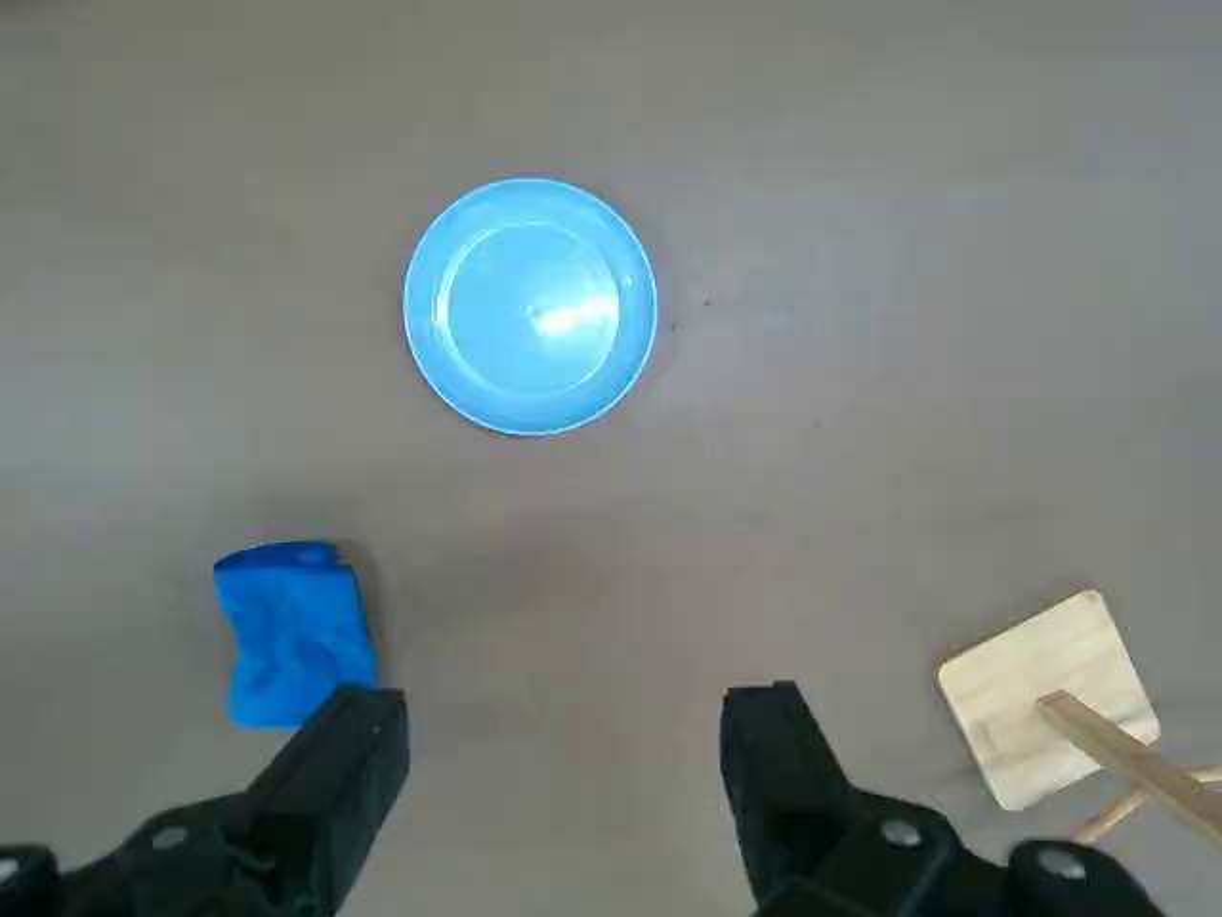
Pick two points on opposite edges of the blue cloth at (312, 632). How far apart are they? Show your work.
Physical span ≈ 9.7 cm
Edges: (237, 641), (366, 626)
Span in pixels = √((366 − 237)² + (641 − 626)²) = 130 px
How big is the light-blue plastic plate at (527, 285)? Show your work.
Physical span ≈ 19.8 cm
Edges: (529, 178), (529, 434)
Span in pixels = 434 − 178 = 256 px
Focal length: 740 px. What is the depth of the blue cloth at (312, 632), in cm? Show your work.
Distance from the camera = focal length × physical span / span in pixels = 740 × 9.7 / 130 = 55.2 cm
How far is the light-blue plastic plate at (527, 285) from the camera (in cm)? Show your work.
Distance from the camera = focal length × physical span / span in pixels = 740 × 19.8 / 256 = 57.2 cm
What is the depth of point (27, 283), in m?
0.582
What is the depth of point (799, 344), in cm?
61.1
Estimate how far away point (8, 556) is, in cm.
61.0
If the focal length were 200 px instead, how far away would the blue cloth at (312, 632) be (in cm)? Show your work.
Distance from the camera = focal length × physical span / span in pixels = 200 × 9.7 / 130 = 14.9 cm
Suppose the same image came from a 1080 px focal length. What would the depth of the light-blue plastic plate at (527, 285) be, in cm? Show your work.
Distance from the camera = focal length × physical span / span in pixels = 1080 × 19.8 / 256 = 83.5 cm
